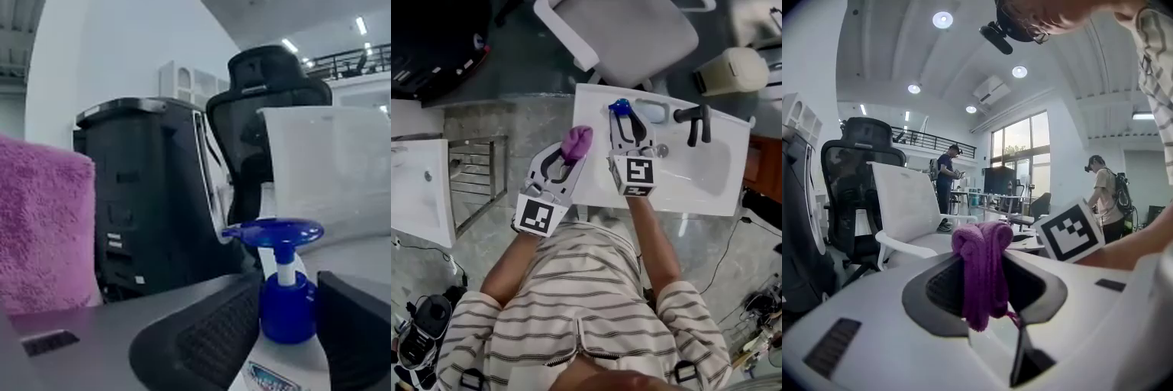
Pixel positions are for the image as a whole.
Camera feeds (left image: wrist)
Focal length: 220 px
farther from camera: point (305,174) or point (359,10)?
point (359,10)
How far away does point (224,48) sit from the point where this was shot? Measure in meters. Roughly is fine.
3.0 meters
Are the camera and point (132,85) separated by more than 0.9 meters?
yes
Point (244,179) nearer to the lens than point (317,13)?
yes
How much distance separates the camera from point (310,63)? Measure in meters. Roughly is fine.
4.8 meters
